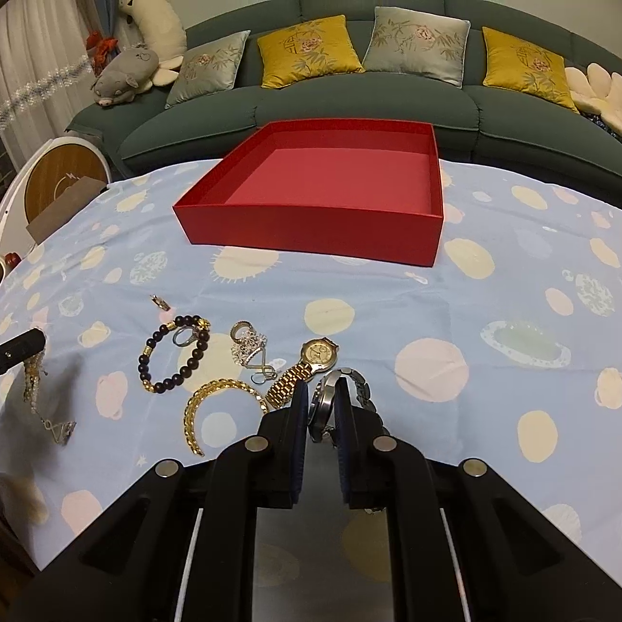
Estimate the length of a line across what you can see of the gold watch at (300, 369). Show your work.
Real size ≈ 5.6 cm
Opposite edges: (265, 397), (334, 343)
Size in the image = √((334 − 265)² + (397 − 343)²) = 88 px
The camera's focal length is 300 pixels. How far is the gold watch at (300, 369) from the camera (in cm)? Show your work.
Distance = focal length × real size ÷ size in the image = 300 × 5.6 ÷ 88 = 19.1 cm
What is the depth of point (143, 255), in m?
0.293
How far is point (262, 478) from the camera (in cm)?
6.9
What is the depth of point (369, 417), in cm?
9.4
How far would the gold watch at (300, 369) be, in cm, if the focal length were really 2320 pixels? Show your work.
Distance = focal length × real size ÷ size in the image = 2320 × 5.6 ÷ 88 = 147.6 cm
